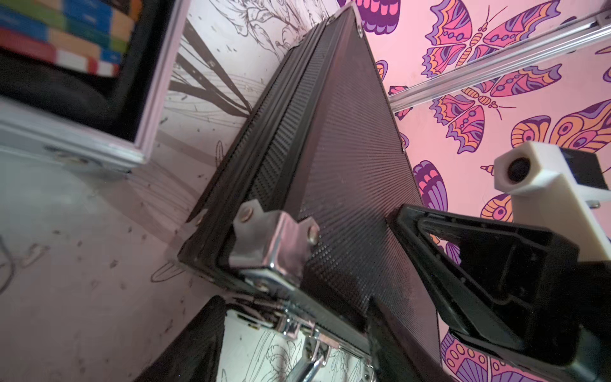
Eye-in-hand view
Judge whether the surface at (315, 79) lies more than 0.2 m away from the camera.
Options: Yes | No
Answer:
No
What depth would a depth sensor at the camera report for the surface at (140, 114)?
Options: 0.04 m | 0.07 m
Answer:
0.07 m
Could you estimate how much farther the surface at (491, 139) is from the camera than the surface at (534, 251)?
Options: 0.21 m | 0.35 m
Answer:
0.35 m
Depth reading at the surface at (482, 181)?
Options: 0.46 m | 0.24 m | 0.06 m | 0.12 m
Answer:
0.46 m
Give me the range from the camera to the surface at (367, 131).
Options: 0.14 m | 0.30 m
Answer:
0.14 m
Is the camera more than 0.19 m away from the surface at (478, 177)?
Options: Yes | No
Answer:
Yes
